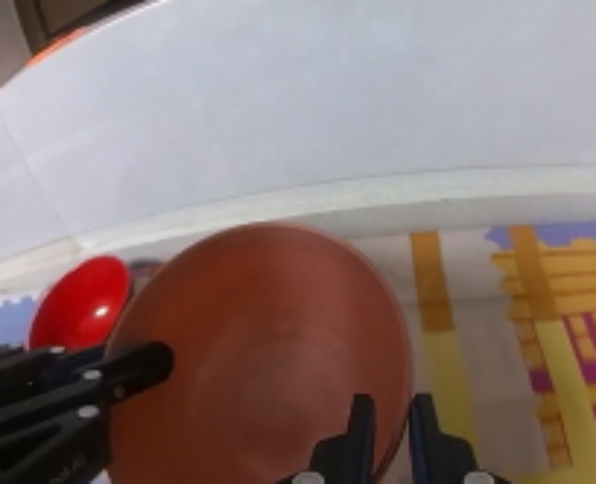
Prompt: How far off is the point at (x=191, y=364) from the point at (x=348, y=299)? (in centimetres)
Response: 7.9cm

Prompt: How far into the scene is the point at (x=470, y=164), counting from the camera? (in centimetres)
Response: 30.6cm

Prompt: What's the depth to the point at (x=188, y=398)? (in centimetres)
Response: 16.5cm

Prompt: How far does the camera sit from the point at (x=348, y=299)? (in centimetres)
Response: 15.2cm

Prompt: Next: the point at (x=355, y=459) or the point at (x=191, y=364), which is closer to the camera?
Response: the point at (x=355, y=459)

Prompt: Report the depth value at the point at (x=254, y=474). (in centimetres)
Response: 14.8cm

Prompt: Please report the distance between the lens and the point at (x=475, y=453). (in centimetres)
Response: 20.0cm

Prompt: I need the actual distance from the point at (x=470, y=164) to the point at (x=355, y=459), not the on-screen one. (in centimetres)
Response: 28.4cm

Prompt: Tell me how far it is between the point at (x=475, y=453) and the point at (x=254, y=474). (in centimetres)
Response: 14.2cm

